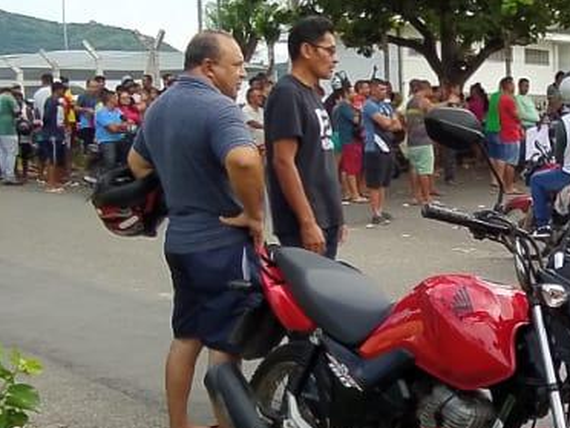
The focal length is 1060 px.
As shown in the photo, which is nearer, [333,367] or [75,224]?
[333,367]

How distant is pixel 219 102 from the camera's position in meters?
4.08

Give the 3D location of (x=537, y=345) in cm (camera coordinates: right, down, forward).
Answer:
(60, 31, 245)

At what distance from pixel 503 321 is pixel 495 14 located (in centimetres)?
1368

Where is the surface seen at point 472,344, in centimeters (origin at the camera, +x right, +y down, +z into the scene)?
(46, 32, 258)

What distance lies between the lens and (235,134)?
3979 millimetres

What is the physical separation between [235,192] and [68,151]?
14.8m

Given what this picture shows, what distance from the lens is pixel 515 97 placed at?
14.1 meters

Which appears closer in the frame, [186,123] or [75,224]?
[186,123]

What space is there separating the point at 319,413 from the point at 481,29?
530 inches

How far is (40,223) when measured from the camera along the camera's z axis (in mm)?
12892

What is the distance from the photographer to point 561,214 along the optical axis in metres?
7.84

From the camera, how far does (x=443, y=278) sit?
2.82m

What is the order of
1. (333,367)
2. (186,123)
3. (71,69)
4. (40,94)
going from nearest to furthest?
(333,367), (186,123), (40,94), (71,69)

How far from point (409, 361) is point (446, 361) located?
200 mm

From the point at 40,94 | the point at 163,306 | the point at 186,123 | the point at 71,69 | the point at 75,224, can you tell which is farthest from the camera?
the point at 71,69

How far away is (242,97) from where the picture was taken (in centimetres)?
1795

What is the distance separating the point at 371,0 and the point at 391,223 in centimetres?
533

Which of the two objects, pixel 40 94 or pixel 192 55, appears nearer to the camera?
pixel 192 55

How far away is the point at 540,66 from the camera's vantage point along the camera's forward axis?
97.4ft

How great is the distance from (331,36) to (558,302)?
7.65 feet

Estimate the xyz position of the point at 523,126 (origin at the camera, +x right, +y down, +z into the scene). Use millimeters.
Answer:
(3331, -1233, 14584)

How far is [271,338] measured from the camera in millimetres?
4076
